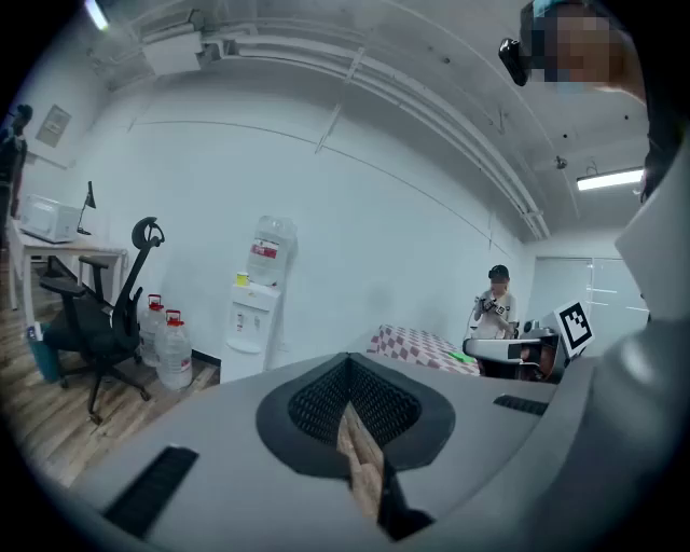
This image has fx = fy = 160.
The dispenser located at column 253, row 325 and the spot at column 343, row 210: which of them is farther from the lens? the spot at column 343, row 210
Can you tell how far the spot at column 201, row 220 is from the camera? 1.02m or so.
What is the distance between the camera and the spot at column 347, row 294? The camera is 1.36m from the spot at column 347, row 294.
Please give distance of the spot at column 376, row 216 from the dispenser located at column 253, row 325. roughly 1.30m
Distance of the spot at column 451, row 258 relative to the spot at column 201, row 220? Straight line: 2.46m.
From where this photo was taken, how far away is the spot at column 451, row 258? The camera is 1.65m from the spot at column 451, row 258.
